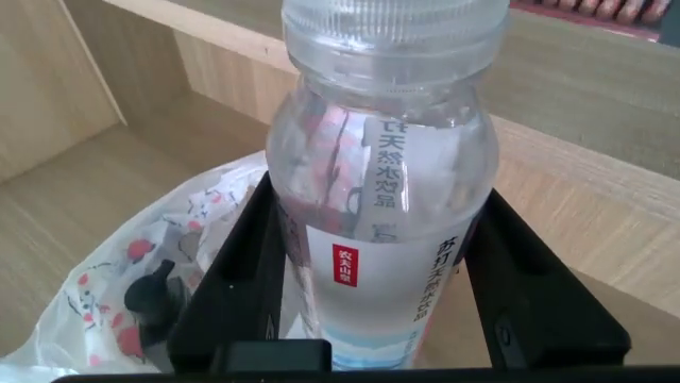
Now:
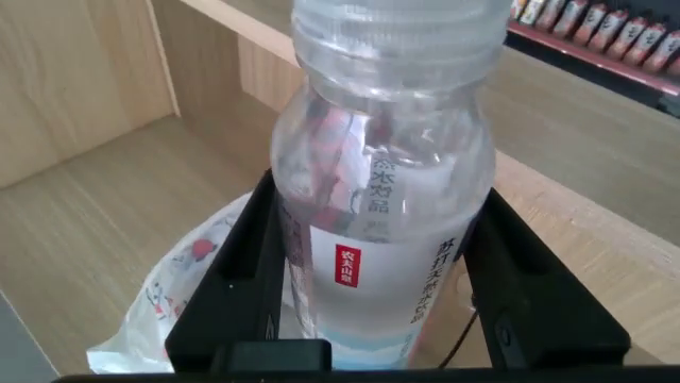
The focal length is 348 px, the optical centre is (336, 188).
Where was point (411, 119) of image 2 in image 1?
moved
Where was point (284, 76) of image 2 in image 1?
[224, 64]
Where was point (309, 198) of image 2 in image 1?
moved
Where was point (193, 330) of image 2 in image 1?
on the gripper
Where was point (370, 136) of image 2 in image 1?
moved
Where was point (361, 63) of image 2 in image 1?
moved
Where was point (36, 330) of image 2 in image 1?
out of view
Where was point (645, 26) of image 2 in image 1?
out of view
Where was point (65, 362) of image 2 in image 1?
out of view
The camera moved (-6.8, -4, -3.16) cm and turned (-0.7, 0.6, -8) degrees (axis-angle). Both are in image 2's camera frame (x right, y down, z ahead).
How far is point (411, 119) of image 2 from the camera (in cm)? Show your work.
Match in image 1: it moved, so can't triangulate
Depth by eye ≈ 7.1 cm
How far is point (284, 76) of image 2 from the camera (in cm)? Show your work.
Match in image 1: (224, 64)
Lens distortion: small
With the camera's turn undone = (224, 64) rotated by (0.7, -0.6, 8) degrees = (238, 44)
Shift in x = 238 − 284 = -46 px
Pixels from centre = 238 − 336 = -98 px
Depth = (focal length × move right − pixels from centre × move ahead) ÷ shift = (348 × (-6.8) − (-98) × (-3.16)) ÷ (-46) = (-2366.4 − 309.68) ÷ (-46) = -2676.08 ÷ (-46) = 58.2 cm
